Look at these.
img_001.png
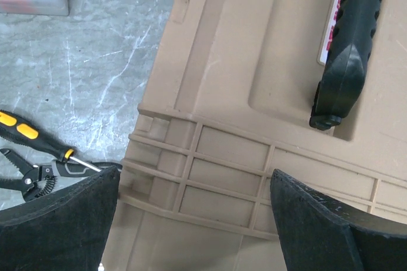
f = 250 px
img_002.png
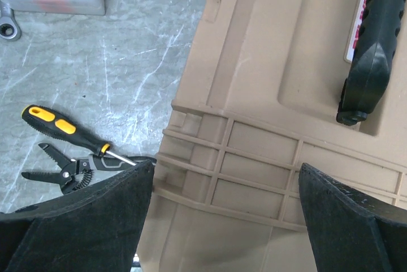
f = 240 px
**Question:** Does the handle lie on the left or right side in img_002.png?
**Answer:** right

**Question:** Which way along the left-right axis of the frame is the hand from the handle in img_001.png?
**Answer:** left

